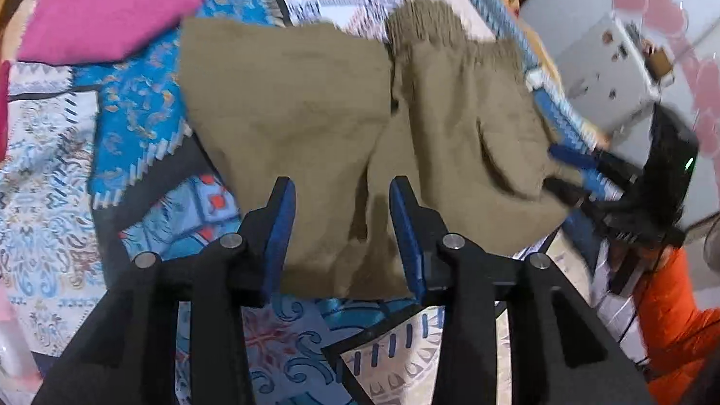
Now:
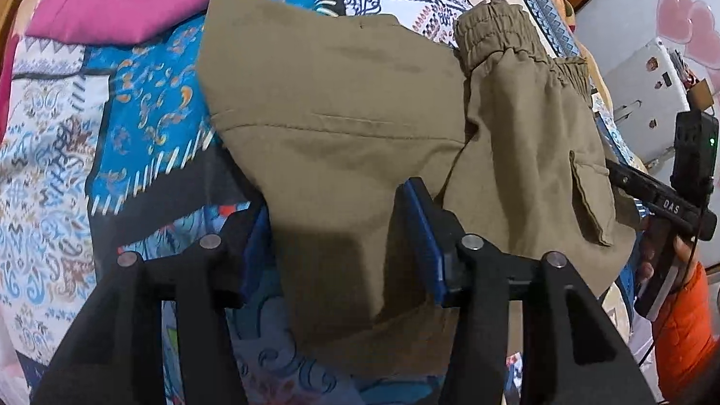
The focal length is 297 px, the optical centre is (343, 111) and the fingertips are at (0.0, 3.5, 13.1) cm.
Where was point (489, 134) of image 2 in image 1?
[408, 108]
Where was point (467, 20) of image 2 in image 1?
[395, 17]
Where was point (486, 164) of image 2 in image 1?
[405, 131]
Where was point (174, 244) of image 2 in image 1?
[169, 214]
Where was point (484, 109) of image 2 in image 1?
[405, 88]
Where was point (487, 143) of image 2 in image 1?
[406, 114]
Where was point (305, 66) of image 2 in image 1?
[258, 66]
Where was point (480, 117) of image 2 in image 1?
[401, 94]
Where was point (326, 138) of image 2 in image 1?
[280, 123]
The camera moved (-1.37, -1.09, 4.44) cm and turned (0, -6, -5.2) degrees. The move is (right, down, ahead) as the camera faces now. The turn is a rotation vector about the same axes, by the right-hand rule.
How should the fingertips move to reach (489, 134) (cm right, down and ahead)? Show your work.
Match in image 1: (408, 108)
Lens distortion: too large to triangulate
Depth by eye ≈ 14.0 cm
Right of the camera ≈ 7.5 cm
Down from the camera ≈ 1.2 cm
From the fingertips = (right, down, depth) − fingertips = (7.5, 1.2, 14.0) − (0.0, 3.5, 13.1) = (7.5, -2.3, 0.9) cm
Between the fingers? no
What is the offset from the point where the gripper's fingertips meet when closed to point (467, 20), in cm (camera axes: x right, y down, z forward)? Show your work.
Match in image 1: (395, 17)
Lens distortion: too large to triangulate
Depth by eye ≈ 17.7 cm
Right of the camera ≈ 8.2 cm
Down from the camera ≈ -6.0 cm
From the fingertips = (right, down, depth) − fingertips = (8.2, -6.0, 17.7) − (0.0, 3.5, 13.1) = (8.2, -9.5, 4.6) cm
Between the fingers? no
